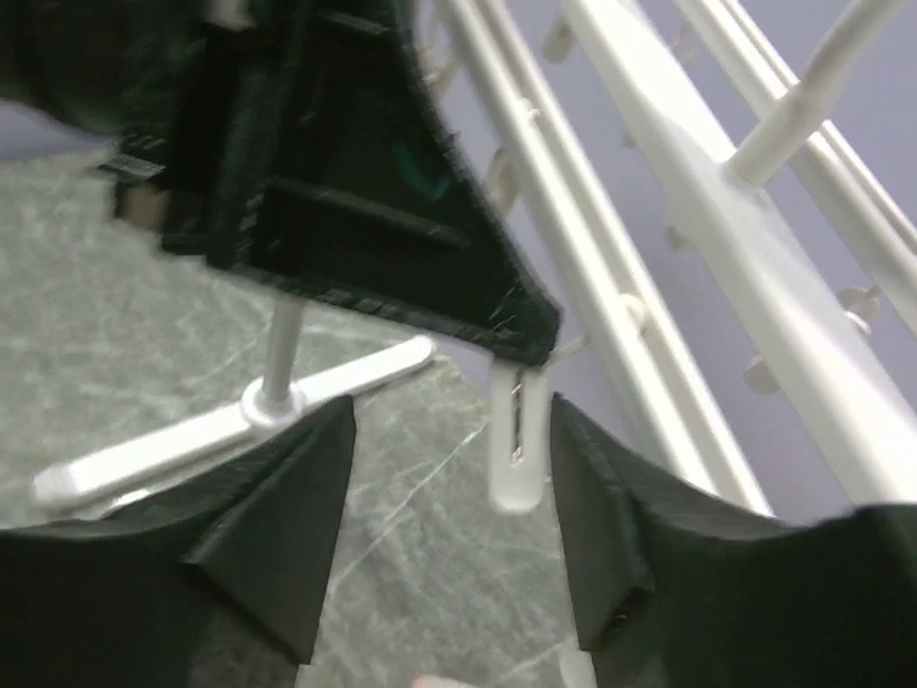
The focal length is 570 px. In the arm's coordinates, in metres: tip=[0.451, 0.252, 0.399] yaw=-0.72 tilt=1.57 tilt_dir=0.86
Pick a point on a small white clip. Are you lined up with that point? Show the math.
Small white clip: pixel (519, 437)
Where the gripper would land if it went straight down: (297, 668)
Offset right in the image ~ 0.020 m
Offset up in the image ~ -0.004 m
Image right, in the arm's axes = (cos(yaw), sin(yaw)) = (cos(-0.72), sin(-0.72)) = (0.752, -0.659)
Image up, in the arm's axes = (-sin(yaw), cos(yaw)) = (0.659, 0.752)
Move = offset right * image right + offset up * image up = 0.020 * (0.752, -0.659) + (-0.004) * (0.659, 0.752) = (0.012, -0.016) m
Goal = tip + move = (0.451, 0.252) + (0.012, -0.016) = (0.463, 0.236) m
Distance to move = sqrt(0.012**2 + (-0.016)**2) = 0.02000 m
Lined up (within 0.02 m)? 0.02000 >= 0.02, so no
